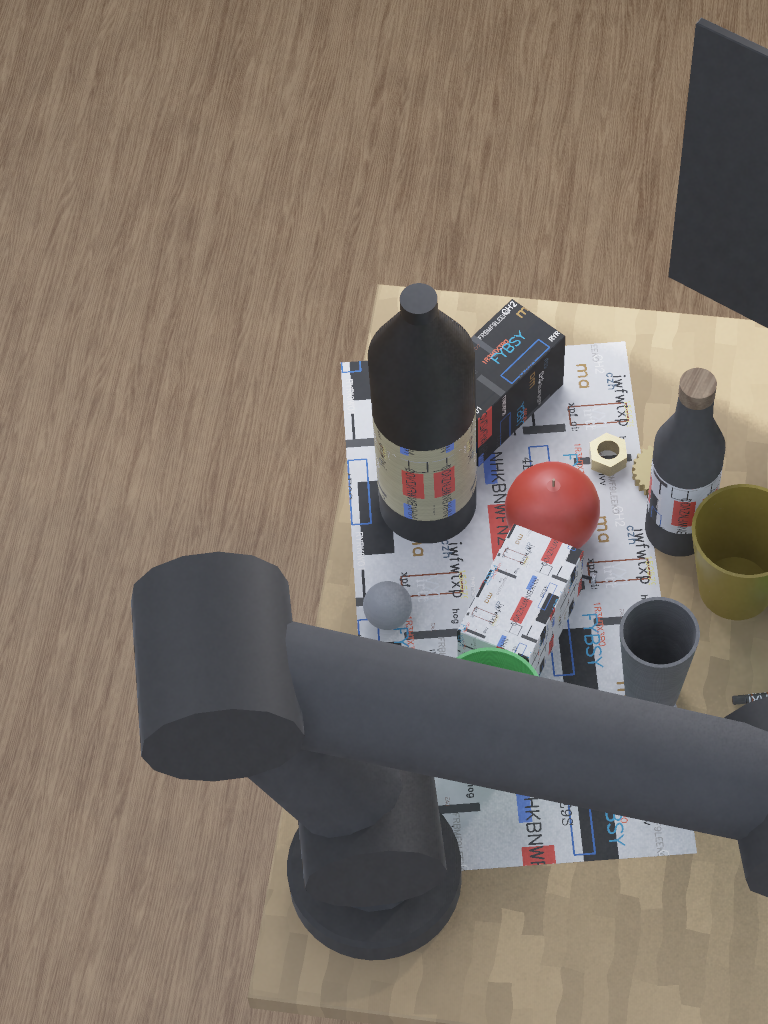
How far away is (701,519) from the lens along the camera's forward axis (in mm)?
1984

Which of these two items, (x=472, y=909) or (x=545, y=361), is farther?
(x=545, y=361)

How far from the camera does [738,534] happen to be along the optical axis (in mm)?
2031

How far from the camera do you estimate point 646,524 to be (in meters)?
2.066

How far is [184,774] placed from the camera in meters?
1.566

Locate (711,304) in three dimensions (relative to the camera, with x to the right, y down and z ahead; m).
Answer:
(0.443, -0.281, 3.147)

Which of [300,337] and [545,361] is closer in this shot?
[545,361]

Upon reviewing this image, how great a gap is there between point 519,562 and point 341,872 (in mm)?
359

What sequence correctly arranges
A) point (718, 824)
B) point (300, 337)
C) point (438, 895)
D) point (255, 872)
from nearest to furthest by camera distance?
point (718, 824), point (438, 895), point (255, 872), point (300, 337)

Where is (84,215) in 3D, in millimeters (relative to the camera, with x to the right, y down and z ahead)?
(-421, -416, 3268)

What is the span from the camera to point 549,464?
80.13 inches

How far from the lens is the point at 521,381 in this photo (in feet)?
6.813

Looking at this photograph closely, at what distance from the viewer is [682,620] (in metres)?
1.925

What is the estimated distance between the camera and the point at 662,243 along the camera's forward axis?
3.203 metres

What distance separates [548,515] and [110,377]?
1.241 meters

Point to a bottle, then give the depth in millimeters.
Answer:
(684, 465), 1939 millimeters

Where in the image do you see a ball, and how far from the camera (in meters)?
[387,605], 2.004 meters

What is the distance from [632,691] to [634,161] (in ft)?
4.849

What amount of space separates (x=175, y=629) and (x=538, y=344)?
0.667 m
